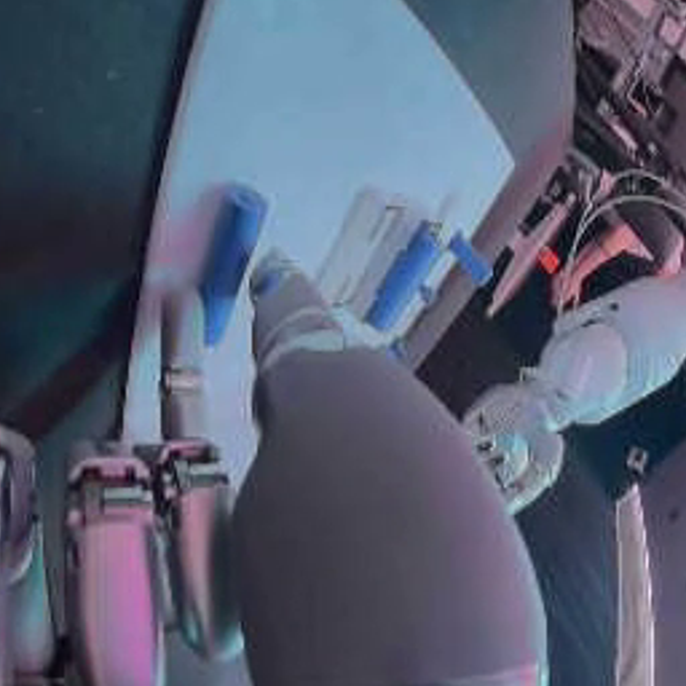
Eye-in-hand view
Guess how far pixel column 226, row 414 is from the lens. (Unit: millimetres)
~209 millimetres.
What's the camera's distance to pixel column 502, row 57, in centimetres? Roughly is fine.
~20 centimetres.
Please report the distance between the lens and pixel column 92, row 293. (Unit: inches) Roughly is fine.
~4 inches.
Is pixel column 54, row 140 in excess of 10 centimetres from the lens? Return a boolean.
False
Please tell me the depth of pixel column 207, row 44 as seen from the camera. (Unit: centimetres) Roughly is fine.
~8 centimetres.
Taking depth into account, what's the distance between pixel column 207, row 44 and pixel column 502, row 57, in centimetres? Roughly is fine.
~20 centimetres.
